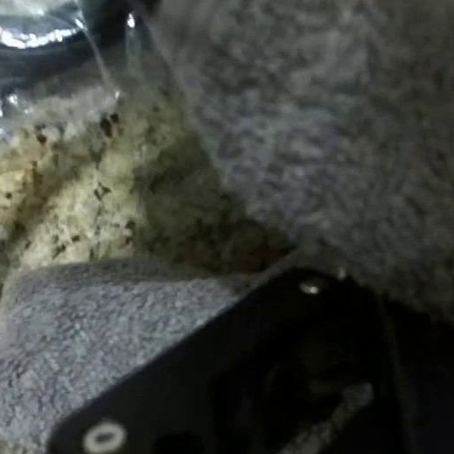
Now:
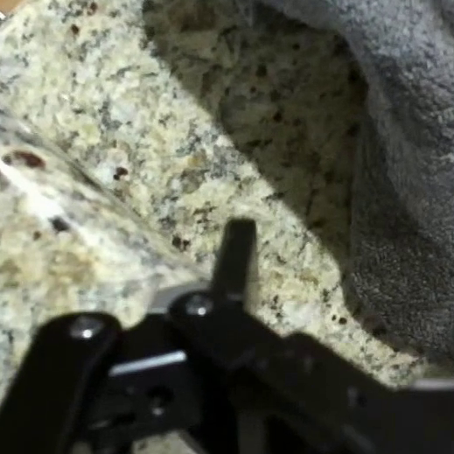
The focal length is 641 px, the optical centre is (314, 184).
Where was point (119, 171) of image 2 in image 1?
out of view
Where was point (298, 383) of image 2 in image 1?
on the gripper
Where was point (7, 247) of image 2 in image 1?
out of view
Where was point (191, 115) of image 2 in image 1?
out of view
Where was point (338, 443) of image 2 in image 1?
on the gripper
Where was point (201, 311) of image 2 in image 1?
on the gripper
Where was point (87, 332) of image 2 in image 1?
on the gripper
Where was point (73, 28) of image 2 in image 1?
out of view
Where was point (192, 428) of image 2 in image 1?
on the gripper
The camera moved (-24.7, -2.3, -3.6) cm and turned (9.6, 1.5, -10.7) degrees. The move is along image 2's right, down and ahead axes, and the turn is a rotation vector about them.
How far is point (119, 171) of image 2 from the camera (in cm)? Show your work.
Same point in image 1: out of view, so can't triangulate
Depth by eye ≈ 27.0 cm
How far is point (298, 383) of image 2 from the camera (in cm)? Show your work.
Same point in image 1: it moves with the camera, so can't triangulate
Depth by eye ≈ 8.8 cm
